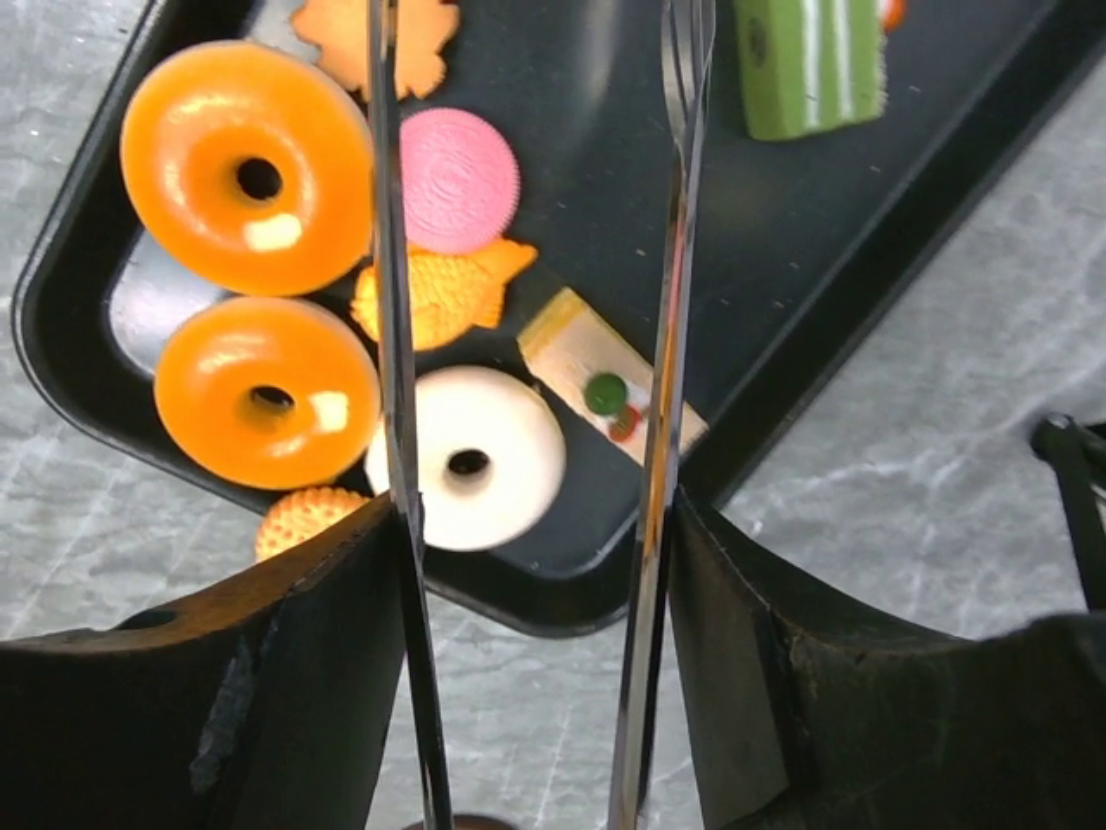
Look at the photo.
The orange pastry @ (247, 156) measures 7 centimeters across.
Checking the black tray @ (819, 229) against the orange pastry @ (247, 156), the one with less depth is the orange pastry.
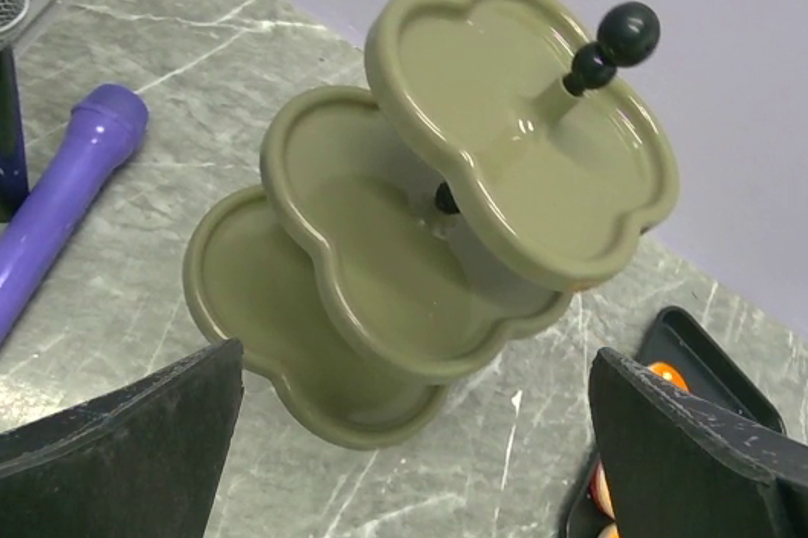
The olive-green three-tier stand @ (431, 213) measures 22 centimeters across.
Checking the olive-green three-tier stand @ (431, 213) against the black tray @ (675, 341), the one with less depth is the olive-green three-tier stand.
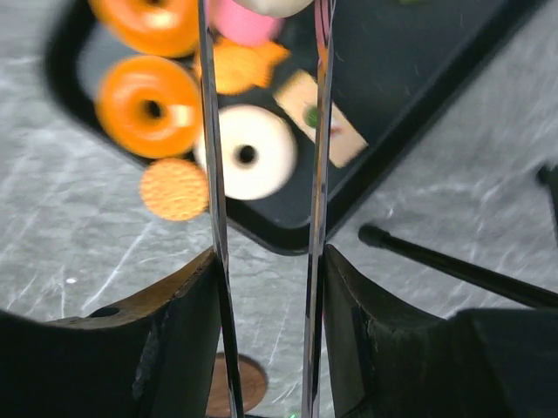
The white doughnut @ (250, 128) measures 5 centimeters across.
